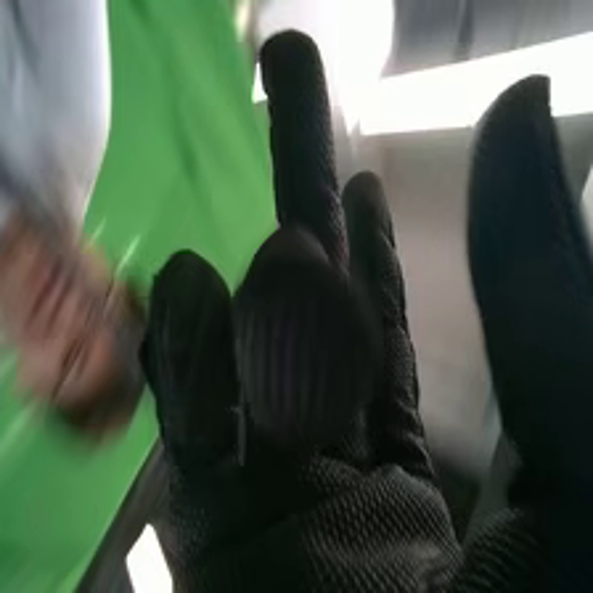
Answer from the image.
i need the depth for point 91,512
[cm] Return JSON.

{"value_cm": 102.2}

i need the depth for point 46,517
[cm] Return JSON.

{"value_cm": 94.5}

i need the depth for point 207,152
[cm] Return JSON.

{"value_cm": 105.1}

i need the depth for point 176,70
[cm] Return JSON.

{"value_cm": 98.0}

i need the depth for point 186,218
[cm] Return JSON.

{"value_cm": 106.9}

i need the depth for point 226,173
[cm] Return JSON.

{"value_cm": 109.4}

